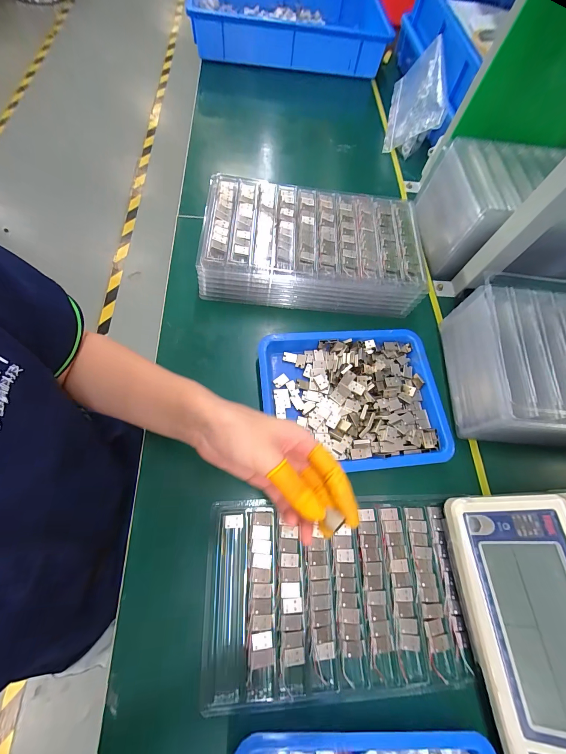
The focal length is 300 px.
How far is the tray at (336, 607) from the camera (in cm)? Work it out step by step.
Edges: (201, 641), (468, 641)
Physical size ≈ 26.2 cm
Size in pixels = 468 - 201 = 267 px
Distance from the camera = focal length * physical size / size in pixels = 300 * 26.2 / 267 = 29.4 cm
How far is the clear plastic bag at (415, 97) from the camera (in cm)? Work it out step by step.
Edges: (432, 42), (410, 155)
Physical size ≈ 21.6 cm
Size in pixels = sqrt((432 - 410)^2 + (155 - 42)^2) = 115 px
Distance from the camera = focal length * physical size / size in pixels = 300 * 21.6 / 115 = 56.3 cm
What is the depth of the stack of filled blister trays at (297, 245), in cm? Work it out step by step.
Edges: (199, 239), (424, 262)
Physical size ≈ 31.9 cm
Size in pixels = sqrt((424 - 199)^2 + (262 - 239)^2) = 226 px
Distance from the camera = focal length * physical size / size in pixels = 300 * 31.9 / 226 = 42.3 cm
